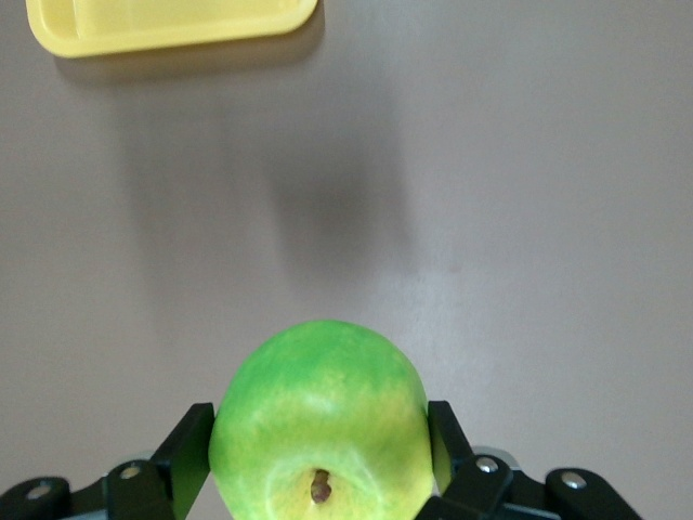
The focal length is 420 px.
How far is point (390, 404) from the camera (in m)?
0.124
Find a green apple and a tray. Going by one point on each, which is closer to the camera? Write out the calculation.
Green apple: pixel (321, 430), depth: about 11.8 cm
Tray: pixel (73, 27), depth: about 38.9 cm
Comparison: 11.8 < 38.9
Closer to the camera: green apple
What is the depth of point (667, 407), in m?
0.366
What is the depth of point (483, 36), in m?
0.361
